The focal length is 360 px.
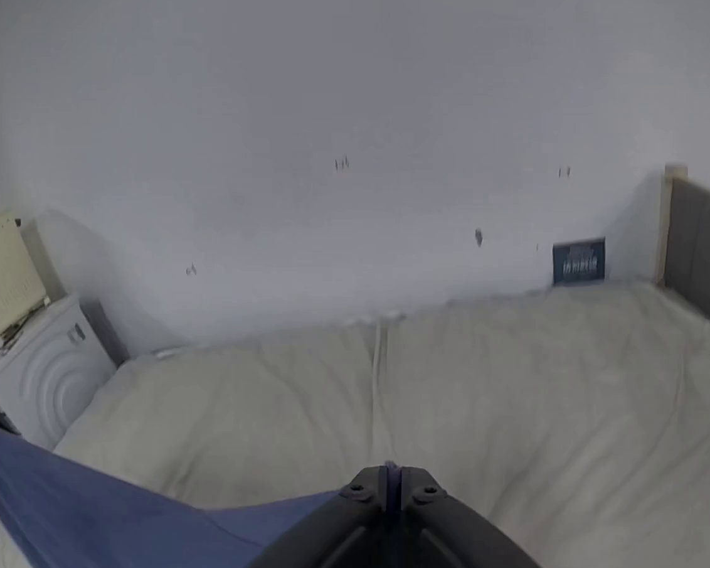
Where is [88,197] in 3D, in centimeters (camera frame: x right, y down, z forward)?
(-108.4, -36.7, 117.3)

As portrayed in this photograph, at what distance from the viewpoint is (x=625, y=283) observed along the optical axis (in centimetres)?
83.4

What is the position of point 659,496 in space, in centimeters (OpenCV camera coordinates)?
(44.9, 31.1, 33.0)

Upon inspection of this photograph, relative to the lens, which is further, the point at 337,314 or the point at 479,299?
the point at 337,314

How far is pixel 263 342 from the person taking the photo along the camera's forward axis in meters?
1.10

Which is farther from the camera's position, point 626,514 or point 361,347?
point 361,347

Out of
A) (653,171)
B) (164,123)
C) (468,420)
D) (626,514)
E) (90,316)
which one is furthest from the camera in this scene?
(90,316)

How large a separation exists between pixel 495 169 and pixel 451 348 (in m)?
0.49

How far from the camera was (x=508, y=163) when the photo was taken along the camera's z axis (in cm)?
86.9

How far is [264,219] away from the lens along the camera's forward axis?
1084 mm

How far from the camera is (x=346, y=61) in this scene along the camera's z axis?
83.2 centimetres

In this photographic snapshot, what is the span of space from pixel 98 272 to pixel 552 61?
1.81m

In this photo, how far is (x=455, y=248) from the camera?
100.7 centimetres

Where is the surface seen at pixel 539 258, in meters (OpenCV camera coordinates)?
(0.543, -0.084, 0.963)

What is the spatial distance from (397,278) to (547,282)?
471 millimetres

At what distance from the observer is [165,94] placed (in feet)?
3.11

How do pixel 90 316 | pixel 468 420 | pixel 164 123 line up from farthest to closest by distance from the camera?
pixel 90 316, pixel 164 123, pixel 468 420

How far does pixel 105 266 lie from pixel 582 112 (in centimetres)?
179.6

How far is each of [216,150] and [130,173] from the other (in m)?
0.39

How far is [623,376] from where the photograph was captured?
561 mm

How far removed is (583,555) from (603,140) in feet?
3.19

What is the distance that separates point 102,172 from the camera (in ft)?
3.65
